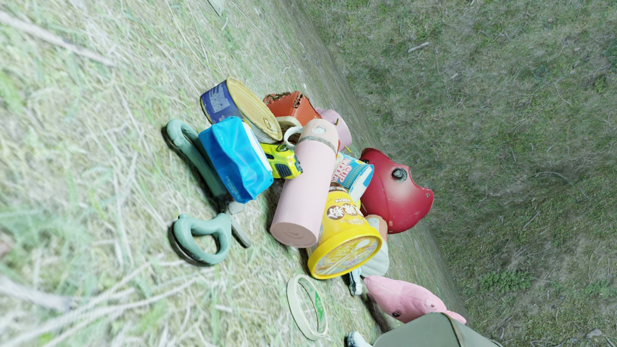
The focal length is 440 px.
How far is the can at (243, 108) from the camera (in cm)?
64.6
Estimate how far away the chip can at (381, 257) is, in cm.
100.1
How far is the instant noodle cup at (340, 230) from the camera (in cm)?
68.8
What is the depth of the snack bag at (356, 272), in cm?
82.1
